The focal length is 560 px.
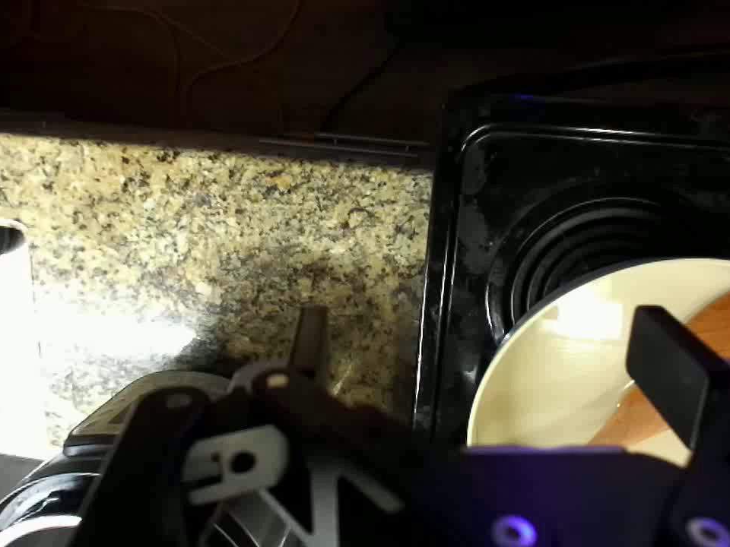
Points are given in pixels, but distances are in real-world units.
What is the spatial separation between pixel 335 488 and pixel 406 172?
412 millimetres

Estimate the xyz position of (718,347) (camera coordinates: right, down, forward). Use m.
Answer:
(0.258, 0.054, 0.401)

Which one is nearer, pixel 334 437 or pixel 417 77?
pixel 334 437

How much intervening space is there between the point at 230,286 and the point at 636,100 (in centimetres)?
38.0

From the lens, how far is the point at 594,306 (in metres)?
0.412

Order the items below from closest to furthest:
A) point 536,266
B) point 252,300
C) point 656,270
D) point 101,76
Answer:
point 656,270 → point 536,266 → point 252,300 → point 101,76

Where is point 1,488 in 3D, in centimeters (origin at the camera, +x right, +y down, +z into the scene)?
(-41.0, 24.3, 63.9)

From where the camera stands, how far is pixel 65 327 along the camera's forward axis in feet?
1.903

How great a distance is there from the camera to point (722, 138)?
0.393m

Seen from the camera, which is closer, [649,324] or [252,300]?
[649,324]

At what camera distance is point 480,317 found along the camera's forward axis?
45.1 centimetres

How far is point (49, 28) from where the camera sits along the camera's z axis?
137.8 cm

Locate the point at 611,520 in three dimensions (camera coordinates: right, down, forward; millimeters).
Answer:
(36, 36, 81)

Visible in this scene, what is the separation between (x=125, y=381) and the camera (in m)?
0.586

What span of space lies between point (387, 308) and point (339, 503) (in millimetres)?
423

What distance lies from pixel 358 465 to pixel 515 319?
37.6 centimetres

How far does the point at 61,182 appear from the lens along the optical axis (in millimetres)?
539

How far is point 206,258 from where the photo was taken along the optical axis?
536 mm

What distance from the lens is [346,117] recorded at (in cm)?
133.1

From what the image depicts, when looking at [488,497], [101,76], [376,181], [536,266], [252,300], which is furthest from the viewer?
[101,76]

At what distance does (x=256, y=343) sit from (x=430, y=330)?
0.618ft

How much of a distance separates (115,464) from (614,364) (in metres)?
0.412

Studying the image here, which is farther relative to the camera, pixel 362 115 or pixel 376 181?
pixel 362 115
